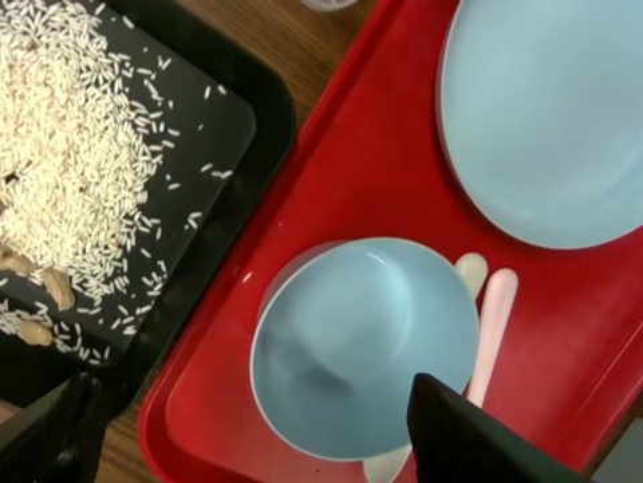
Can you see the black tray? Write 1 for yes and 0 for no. 1
